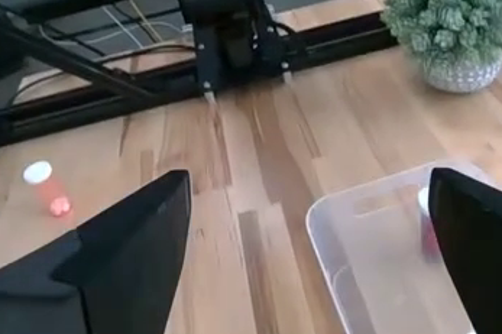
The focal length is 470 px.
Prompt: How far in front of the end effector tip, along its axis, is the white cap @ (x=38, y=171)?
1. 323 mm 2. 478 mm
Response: 1

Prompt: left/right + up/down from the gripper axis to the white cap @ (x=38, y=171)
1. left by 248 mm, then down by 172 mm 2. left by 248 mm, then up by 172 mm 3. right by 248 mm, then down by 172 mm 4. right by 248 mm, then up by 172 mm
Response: 1

